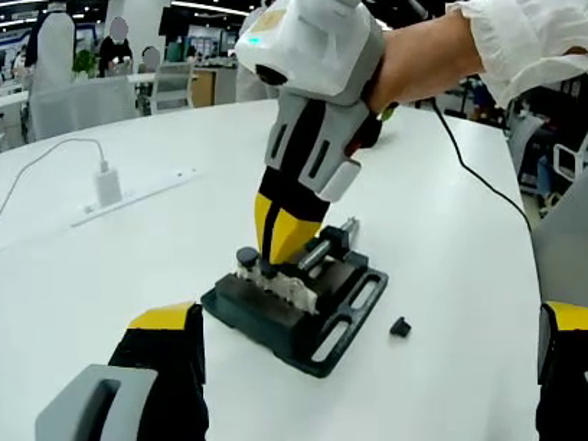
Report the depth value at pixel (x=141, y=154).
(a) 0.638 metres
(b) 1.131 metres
a
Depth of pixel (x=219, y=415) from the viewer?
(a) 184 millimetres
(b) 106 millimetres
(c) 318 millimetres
a
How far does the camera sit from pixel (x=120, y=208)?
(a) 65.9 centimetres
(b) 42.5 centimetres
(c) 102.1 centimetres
b
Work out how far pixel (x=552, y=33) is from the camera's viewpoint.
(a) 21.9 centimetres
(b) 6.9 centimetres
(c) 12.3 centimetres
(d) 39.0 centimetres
c
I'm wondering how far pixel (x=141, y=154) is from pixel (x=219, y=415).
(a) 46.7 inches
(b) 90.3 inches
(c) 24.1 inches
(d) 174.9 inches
c
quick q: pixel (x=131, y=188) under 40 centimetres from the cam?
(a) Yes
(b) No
b
